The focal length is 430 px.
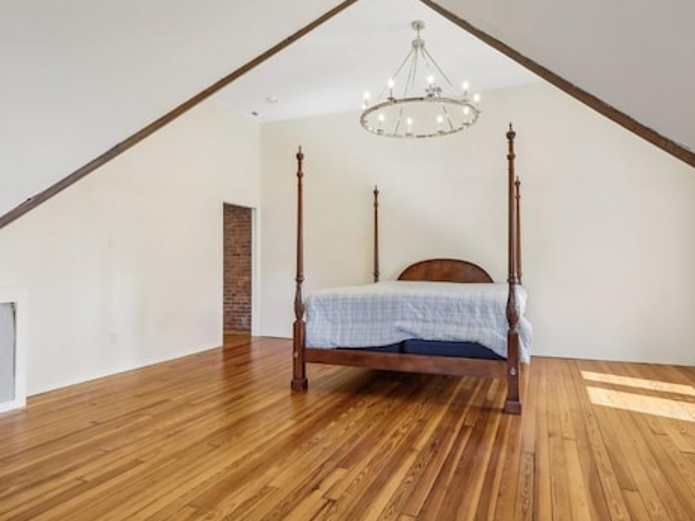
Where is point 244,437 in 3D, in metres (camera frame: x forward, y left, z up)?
(2.67, 0.61, -1.07)

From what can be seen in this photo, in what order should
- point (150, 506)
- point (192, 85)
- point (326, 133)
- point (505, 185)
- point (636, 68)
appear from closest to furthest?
1. point (636, 68)
2. point (150, 506)
3. point (192, 85)
4. point (505, 185)
5. point (326, 133)

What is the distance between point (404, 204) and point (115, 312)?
3.37 meters

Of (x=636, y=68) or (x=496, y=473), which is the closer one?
(x=636, y=68)

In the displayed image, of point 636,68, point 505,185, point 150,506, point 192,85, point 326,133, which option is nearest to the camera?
point 636,68

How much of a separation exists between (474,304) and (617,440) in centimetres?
121

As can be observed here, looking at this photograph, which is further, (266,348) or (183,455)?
(266,348)

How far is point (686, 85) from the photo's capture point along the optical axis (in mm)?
1264

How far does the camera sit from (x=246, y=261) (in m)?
6.56

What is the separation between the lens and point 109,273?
4282mm

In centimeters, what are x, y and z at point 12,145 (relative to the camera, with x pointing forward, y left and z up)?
(196, 145, 50)

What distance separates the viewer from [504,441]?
8.22 feet

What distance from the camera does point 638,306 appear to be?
431 cm

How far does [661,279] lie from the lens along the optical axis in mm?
4226

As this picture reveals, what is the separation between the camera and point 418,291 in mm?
3528

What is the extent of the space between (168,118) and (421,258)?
135 inches

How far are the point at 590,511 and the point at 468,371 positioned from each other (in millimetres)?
1390

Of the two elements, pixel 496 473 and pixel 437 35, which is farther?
pixel 437 35

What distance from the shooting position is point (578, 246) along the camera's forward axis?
452 centimetres

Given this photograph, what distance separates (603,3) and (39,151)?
7.83 feet

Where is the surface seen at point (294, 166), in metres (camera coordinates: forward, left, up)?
(5.97, 0.71, 1.31)

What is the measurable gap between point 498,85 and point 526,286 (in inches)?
91.0

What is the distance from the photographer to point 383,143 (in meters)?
5.46
